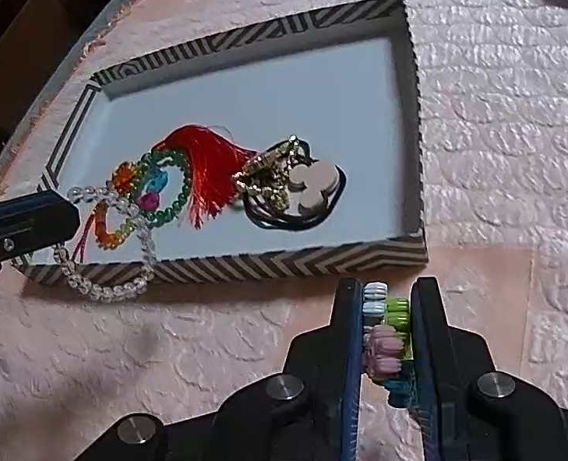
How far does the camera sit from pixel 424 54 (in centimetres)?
35.6

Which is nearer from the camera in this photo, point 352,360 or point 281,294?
point 352,360

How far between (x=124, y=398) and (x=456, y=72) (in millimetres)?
338

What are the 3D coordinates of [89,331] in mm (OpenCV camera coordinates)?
(-149, 78, 339)

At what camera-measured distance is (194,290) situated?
32.2 centimetres

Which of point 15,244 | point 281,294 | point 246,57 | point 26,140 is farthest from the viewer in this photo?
point 26,140

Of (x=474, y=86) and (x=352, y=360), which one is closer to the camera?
(x=352, y=360)

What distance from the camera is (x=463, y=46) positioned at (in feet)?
1.140

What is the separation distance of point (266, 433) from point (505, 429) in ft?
0.121

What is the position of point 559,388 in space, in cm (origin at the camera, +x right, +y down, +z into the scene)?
(13.4, 8.5, 20.4)

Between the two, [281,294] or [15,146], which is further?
[15,146]

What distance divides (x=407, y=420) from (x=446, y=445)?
0.180 m

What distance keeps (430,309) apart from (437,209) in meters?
0.200

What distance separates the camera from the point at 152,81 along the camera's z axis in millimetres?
463

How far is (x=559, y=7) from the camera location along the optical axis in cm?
32.8

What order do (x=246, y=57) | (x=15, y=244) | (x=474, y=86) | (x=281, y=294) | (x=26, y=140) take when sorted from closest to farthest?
(x=15, y=244) < (x=281, y=294) < (x=474, y=86) < (x=246, y=57) < (x=26, y=140)

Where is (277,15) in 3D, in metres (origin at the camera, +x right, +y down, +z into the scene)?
(-0.012, -0.221, 0.463)

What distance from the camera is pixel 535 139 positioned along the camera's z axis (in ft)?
0.921

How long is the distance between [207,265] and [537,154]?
219mm

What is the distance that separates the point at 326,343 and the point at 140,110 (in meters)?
0.415

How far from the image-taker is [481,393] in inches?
2.78

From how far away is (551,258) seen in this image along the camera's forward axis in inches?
9.34

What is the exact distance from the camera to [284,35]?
0.399 m
